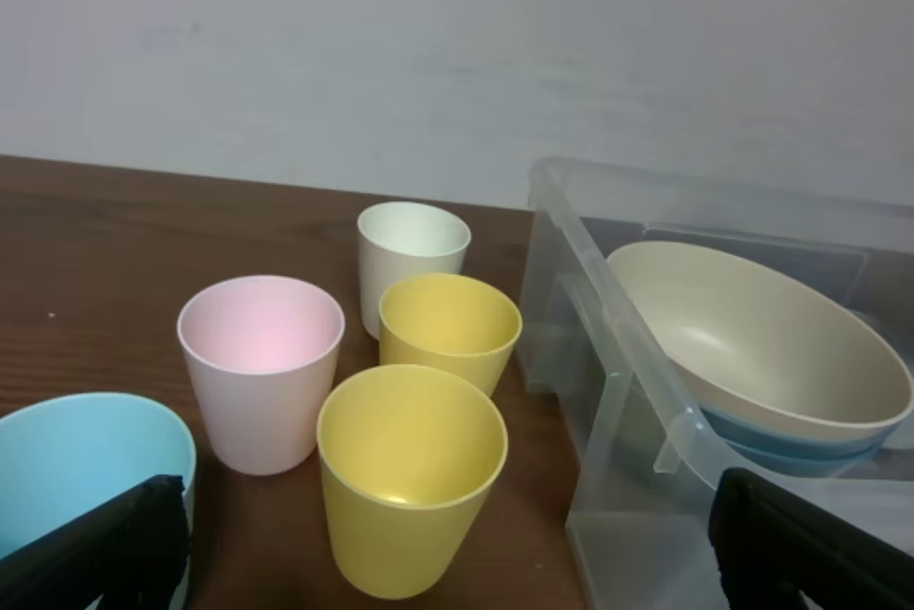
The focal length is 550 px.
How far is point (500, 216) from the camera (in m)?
0.601
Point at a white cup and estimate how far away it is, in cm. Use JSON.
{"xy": [413, 236], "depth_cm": 39.0}
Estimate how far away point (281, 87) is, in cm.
53.1
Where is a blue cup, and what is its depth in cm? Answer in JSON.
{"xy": [75, 448], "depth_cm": 20.8}
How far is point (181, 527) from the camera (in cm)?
9.4
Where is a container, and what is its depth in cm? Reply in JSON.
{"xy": [869, 251], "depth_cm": 41.9}
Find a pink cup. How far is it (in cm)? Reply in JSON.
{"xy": [259, 327], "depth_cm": 29.5}
